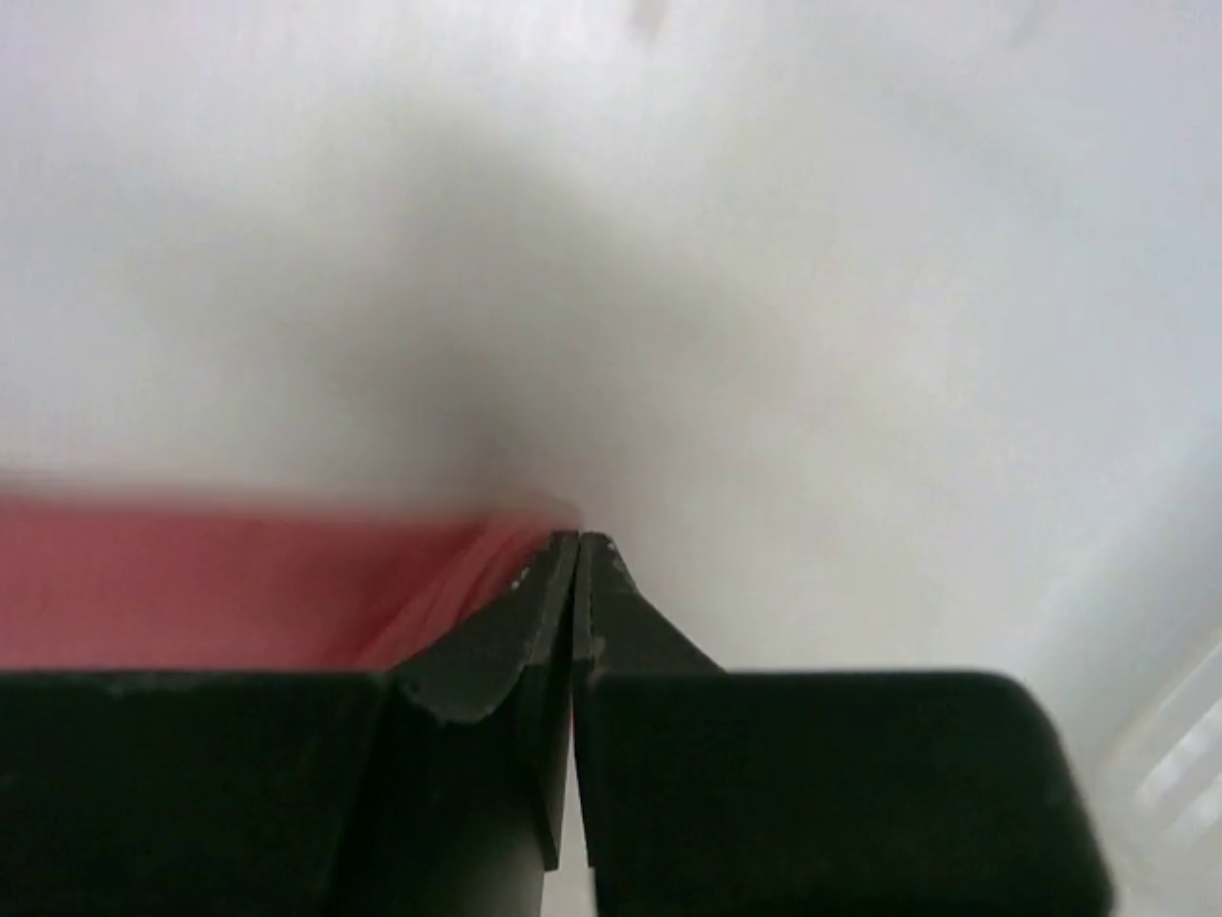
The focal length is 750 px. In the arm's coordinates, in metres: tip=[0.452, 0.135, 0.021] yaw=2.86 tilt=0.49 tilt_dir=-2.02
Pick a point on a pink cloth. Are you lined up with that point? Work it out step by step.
Pink cloth: at (107, 587)
Going straight down, the gripper lands at: (578, 536)
Error right in the picture ≈ -0.094 m
Error up in the picture ≈ -0.005 m
Picture right, in the arm's axes = (cos(yaw), sin(yaw)) = (cos(2.86), sin(2.86)) = (-0.961, 0.278)
Picture up, in the arm's axes = (-sin(yaw), cos(yaw)) = (-0.278, -0.961)
Move = error right · picture right + error up · picture up = -0.094 · (-0.961, 0.278) + (-0.005) · (-0.278, -0.961) = (0.092, -0.021) m
Target = tip + move = (0.452, 0.135) + (0.092, -0.021) = (0.544, 0.114) m
Distance to move = √(0.092² + (-0.021)²) = 0.094 m
Lined up (within 0.02 m)? 0.094 ≥ 0.02, so no
